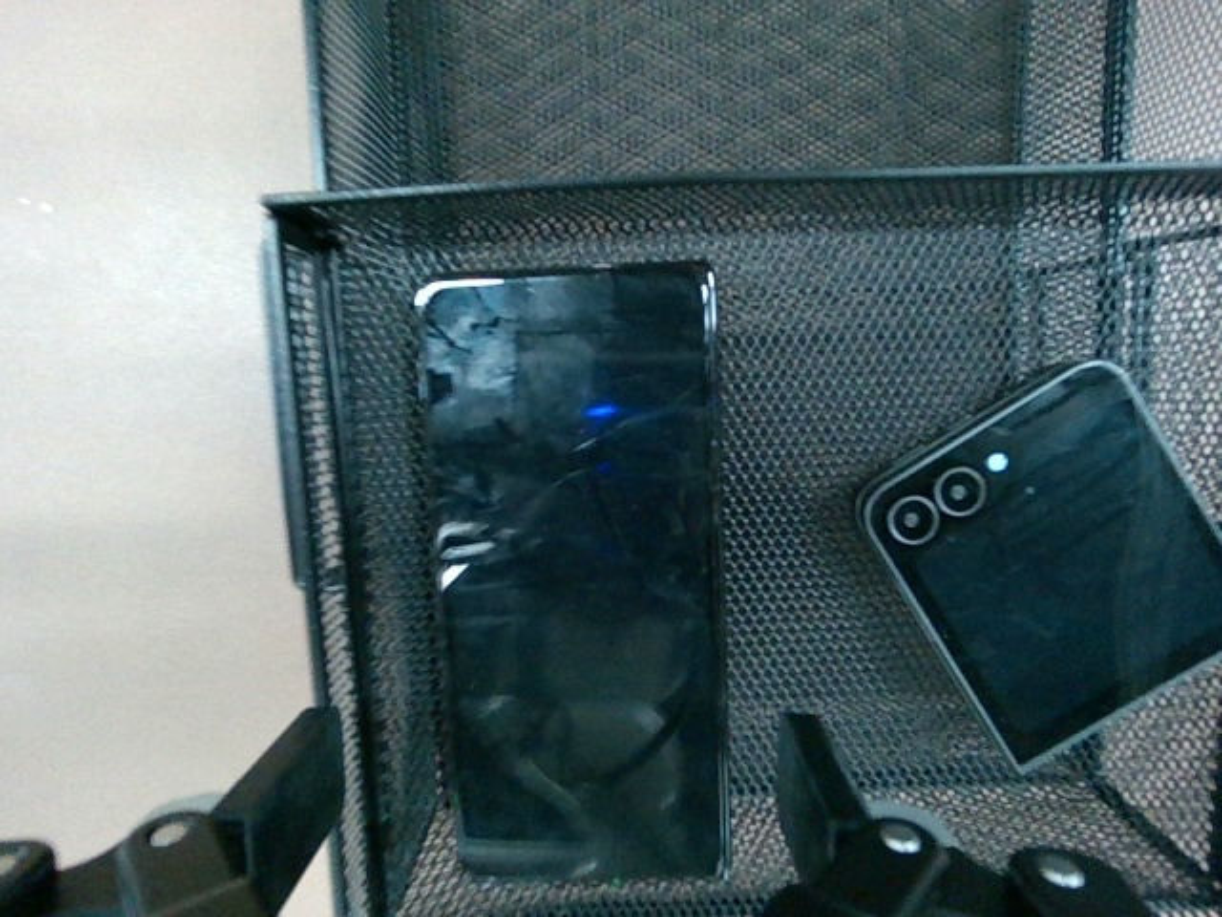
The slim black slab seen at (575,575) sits 19 centimetres from the camera.
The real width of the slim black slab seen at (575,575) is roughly 7 centimetres.
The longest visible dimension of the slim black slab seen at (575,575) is 16 centimetres.
